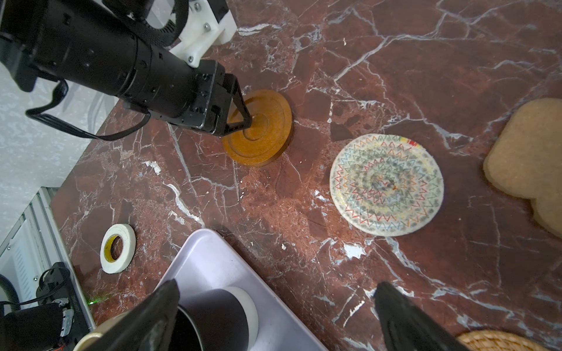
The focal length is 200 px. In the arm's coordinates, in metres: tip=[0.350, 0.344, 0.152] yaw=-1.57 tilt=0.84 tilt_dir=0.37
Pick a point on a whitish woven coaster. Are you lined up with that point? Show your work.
Whitish woven coaster: at (386, 185)
Where the gripper would land if it went straight down: (319, 262)
Error right in the image ~ 0.078 m
Error up in the image ~ 0.073 m
Image right, in the arm's axes = (cos(yaw), sin(yaw)) = (cos(-1.57), sin(-1.57)) = (0.001, -1.000)
Image up, in the arm's axes = (-sin(yaw), cos(yaw)) = (1.000, 0.001)
Move = error right * image right + error up * image up = 0.078 * (0.001, -1.000) + 0.073 * (1.000, 0.001) = (0.073, -0.078) m
Target = tip + move = (0.350, 0.344) + (0.073, -0.078) = (0.423, 0.266) m
Length of the move = sqrt(0.073**2 + (-0.078)**2) = 0.107 m
Lined up (within 0.02 m)? 0.107 >= 0.02, so no
